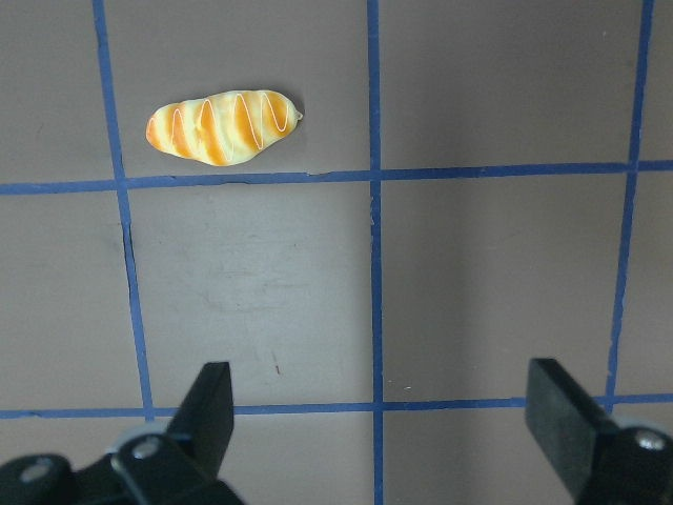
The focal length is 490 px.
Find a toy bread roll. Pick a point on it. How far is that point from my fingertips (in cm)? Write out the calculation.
Where the fingertips would meet: at (380, 370), depth ≈ 15.9 cm
Toy bread roll: at (225, 128), depth ≈ 41.6 cm
Forward = object depth - fingertip depth = 41.6 - 15.9 = 25.7 cm
Right of the fingertips ≈ -11.3 cm
Down from the fingertips ≈ -14.2 cm
Straight-line distance = sqrt(forward^2 + right^2 + down^2) = sqrt(25.7^2 + (-11.3)^2 + (-14.2)^2) = 31.5 cm
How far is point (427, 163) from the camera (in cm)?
46.0
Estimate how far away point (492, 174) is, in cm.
46.3
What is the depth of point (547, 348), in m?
0.505
